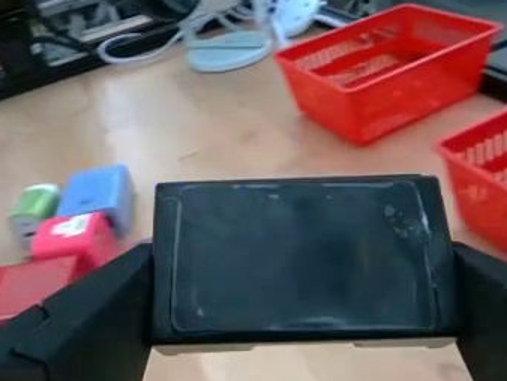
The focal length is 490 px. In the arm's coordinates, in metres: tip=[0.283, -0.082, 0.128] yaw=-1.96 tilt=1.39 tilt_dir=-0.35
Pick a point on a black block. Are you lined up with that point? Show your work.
Black block: at (293, 260)
Spot straight below the gripper: (298, 259)
Offset right in the picture ≈ 0.000 m
Offset up in the picture ≈ -0.013 m
Picture right, in the arm's axes = (cos(yaw), sin(yaw)) = (cos(-1.96), sin(-1.96)) = (-0.379, -0.925)
Picture up, in the arm's axes = (-sin(yaw), cos(yaw)) = (0.925, -0.379)
Move = offset right × picture right + offset up × picture up = 0.000 × (-0.379, -0.925) + (-0.013) × (0.925, -0.379) = (-0.012, 0.005) m
New position = tip + move = (0.283, -0.082) + (-0.012, 0.005) = (0.271, -0.077) m
Length of the move = √((-0.012)² + 0.005²) = 0.013 m
Lined up (within 0.02 m)? 0.013 < 0.02, so yes
